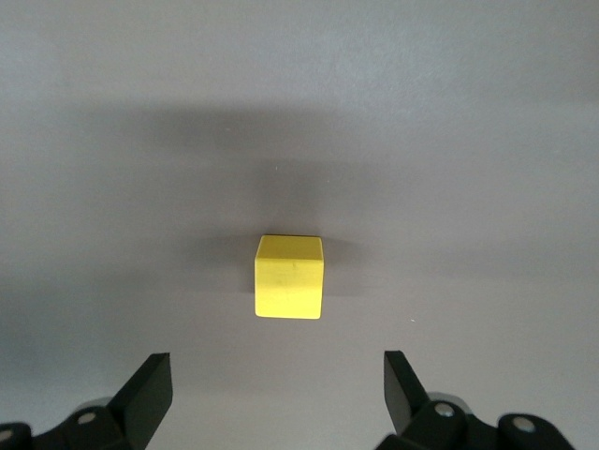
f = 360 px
[request] How wide do my fingers need to spread to hold the block? I need it in centimetres. Round it. Write numbers in words.
[reply] five centimetres
